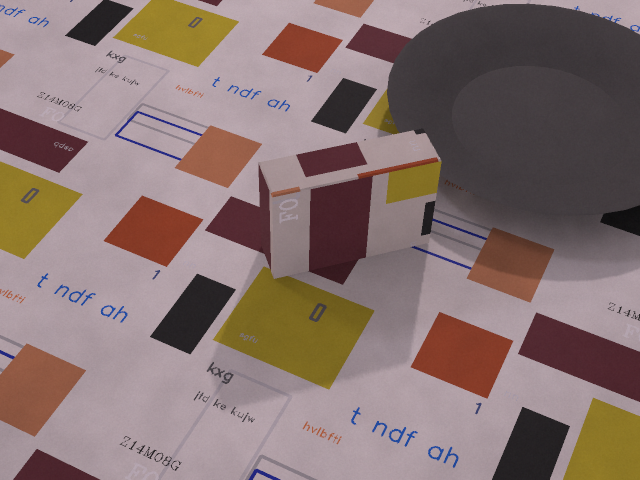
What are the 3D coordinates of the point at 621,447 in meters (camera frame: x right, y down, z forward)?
(0.140, 0.096, 0.473)

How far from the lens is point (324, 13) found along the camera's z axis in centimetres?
68.8

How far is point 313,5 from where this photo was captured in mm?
694

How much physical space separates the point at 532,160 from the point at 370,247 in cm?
12.1

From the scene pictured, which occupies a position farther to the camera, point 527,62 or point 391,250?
point 527,62

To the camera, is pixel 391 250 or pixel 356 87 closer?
pixel 391 250

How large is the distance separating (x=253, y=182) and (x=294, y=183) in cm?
9.2

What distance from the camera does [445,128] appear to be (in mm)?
605

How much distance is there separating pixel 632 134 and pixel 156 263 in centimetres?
29.2

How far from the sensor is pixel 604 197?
55.8 centimetres

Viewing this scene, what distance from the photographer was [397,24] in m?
0.682

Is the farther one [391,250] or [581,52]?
[581,52]

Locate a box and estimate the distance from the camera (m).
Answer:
(347,202), 0.507 m

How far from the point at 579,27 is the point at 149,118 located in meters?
0.280

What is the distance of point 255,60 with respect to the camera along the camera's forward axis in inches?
25.72

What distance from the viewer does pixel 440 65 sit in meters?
0.635

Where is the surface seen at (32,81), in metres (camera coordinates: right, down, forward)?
(-0.180, -0.099, 0.635)

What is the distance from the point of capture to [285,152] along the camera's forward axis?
59.8 centimetres
